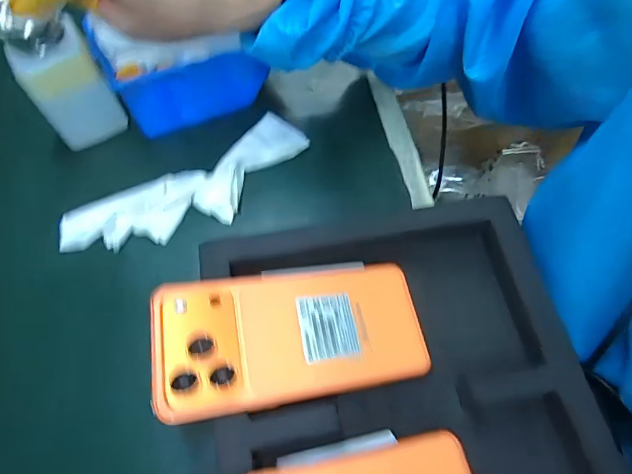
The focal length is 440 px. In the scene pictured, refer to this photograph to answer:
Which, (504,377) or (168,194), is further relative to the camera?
(168,194)

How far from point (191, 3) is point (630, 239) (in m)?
0.305

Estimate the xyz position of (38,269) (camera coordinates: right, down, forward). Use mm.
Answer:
(-216, 26, 349)

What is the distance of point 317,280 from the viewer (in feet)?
0.943

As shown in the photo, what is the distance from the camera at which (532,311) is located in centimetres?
27.7

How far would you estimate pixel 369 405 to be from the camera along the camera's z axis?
0.266m

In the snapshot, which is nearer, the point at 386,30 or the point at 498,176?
the point at 386,30

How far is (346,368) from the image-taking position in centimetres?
26.0

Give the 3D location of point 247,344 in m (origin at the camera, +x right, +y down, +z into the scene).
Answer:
(-0.040, 0.064, 0.260)

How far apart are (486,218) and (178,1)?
0.807 feet

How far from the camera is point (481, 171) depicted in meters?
0.874

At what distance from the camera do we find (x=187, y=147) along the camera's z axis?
0.416m

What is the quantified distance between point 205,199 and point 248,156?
5.2cm

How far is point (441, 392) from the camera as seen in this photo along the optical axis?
265mm

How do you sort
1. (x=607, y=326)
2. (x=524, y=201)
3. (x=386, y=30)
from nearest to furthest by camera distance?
(x=607, y=326) → (x=386, y=30) → (x=524, y=201)

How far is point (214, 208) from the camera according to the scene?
13.76 inches

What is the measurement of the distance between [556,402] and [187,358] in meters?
0.217

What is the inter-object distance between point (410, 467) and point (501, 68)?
0.270m

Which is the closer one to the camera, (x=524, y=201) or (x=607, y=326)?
(x=607, y=326)

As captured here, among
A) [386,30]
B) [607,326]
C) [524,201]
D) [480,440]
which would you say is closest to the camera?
[480,440]

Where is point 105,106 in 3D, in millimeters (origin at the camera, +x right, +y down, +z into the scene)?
(-171, -105, 366)

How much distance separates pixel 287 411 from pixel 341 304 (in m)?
0.072

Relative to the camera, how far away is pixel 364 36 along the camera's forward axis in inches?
13.05
